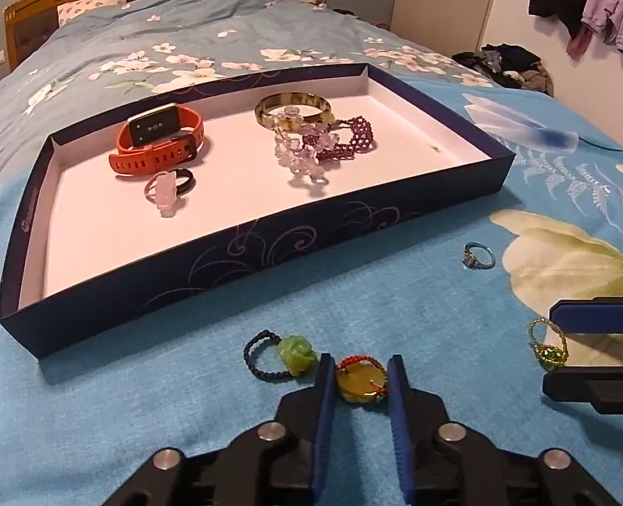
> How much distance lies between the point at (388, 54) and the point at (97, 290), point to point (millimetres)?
roughly 880 mm
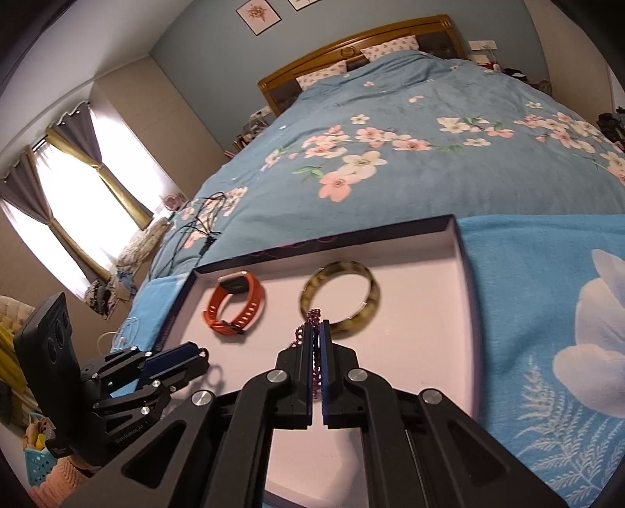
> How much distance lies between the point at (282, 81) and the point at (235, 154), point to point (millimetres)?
roughly 1172 mm
